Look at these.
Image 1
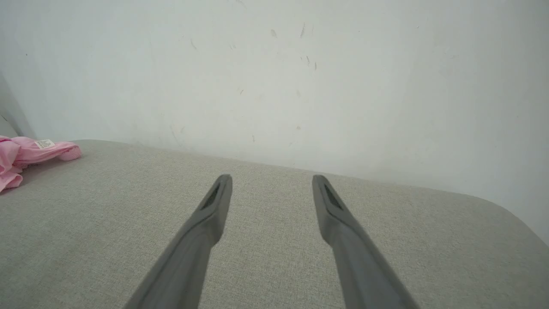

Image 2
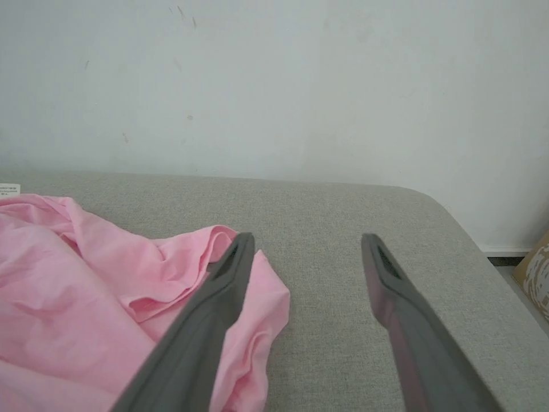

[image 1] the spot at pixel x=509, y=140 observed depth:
44.4 cm.
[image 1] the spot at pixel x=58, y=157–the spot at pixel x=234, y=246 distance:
45.8 cm.
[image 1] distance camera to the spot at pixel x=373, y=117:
49.4 cm.
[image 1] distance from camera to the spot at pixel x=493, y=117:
43.1 cm.
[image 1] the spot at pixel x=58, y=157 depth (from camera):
43.4 cm.
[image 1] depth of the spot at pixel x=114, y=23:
53.2 cm.
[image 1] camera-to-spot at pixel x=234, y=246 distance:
25.8 cm.
